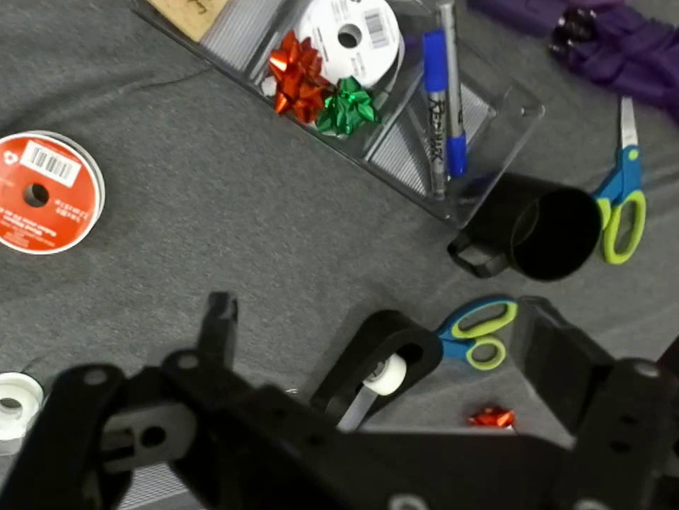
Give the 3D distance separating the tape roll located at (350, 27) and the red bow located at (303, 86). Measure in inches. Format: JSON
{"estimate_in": 2.7}

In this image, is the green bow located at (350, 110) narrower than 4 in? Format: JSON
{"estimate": true}

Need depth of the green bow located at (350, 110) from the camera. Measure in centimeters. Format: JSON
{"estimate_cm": 41.8}

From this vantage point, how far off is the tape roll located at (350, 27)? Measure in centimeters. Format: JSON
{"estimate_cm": 42.4}

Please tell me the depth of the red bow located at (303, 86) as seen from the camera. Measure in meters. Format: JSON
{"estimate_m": 0.405}

